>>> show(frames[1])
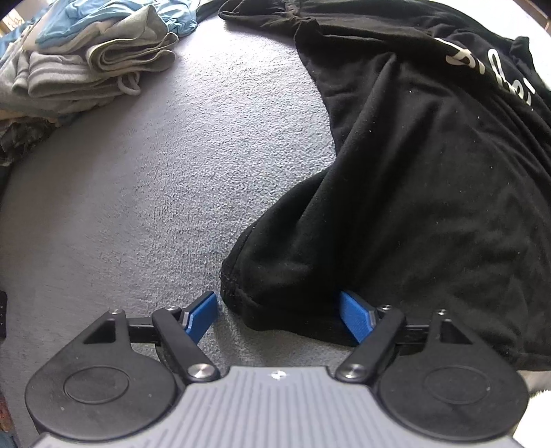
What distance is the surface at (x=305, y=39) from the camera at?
Around 19.9 centimetres.
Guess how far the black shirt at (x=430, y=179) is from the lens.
Roughly 15.1 centimetres from the viewpoint.
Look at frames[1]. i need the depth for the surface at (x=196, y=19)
Somewhere near 28.4 centimetres.
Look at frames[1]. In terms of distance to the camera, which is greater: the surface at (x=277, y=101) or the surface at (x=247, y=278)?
The more distant is the surface at (x=277, y=101).
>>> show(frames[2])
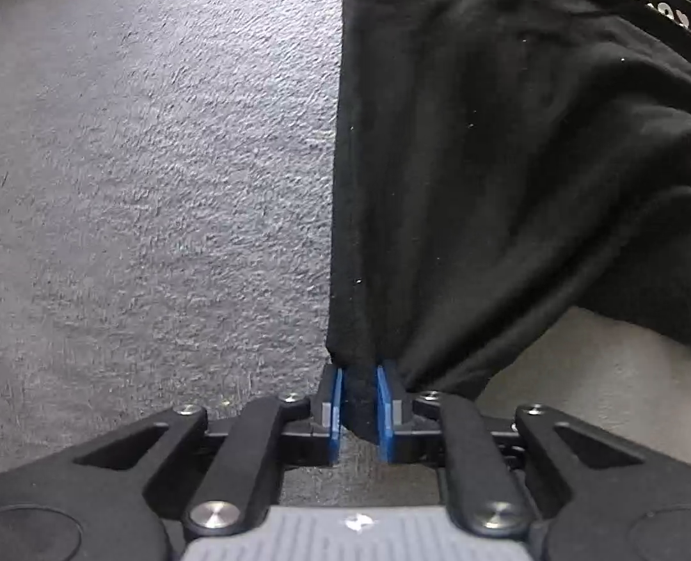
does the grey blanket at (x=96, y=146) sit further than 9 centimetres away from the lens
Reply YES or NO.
YES
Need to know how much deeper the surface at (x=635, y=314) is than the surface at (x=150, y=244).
by 2.5 centimetres
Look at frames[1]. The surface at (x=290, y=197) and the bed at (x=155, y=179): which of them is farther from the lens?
It would be the bed at (x=155, y=179).
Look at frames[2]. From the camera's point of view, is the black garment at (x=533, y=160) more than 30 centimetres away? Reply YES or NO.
NO
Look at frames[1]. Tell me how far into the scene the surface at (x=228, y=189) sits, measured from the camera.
17.4 centimetres from the camera.
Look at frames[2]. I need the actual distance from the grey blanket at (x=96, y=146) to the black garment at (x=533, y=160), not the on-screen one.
Approximately 18.4 centimetres.
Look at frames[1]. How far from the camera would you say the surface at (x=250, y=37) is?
That's 23.3 centimetres.
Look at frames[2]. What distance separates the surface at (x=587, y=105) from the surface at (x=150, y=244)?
approx 20.8 centimetres
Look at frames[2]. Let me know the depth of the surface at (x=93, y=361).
Estimated at 14.4 centimetres.
